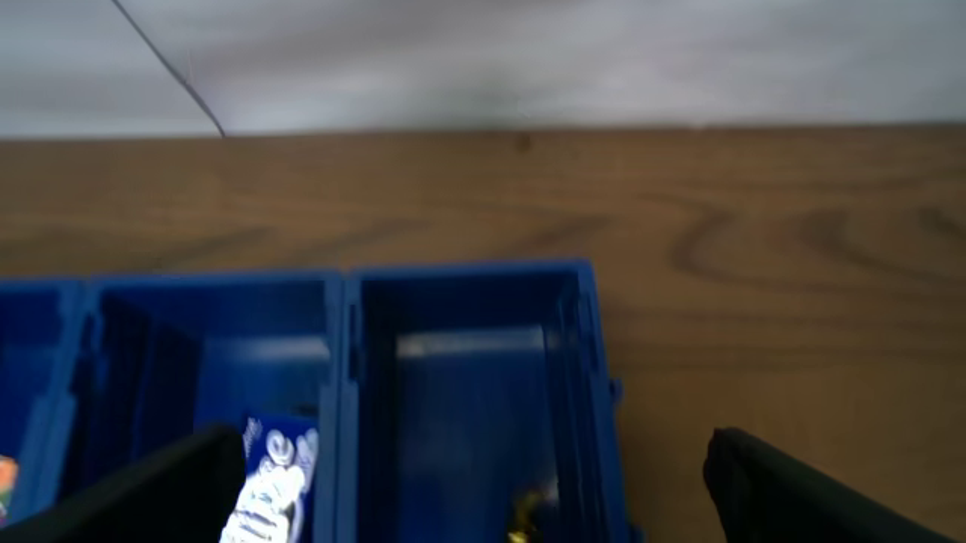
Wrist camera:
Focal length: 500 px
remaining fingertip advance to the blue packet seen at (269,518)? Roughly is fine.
5 centimetres

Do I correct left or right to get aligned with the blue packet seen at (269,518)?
left

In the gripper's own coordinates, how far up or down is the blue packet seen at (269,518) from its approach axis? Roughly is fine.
9 centimetres down

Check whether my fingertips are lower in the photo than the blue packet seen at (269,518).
no

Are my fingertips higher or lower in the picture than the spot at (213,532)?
higher

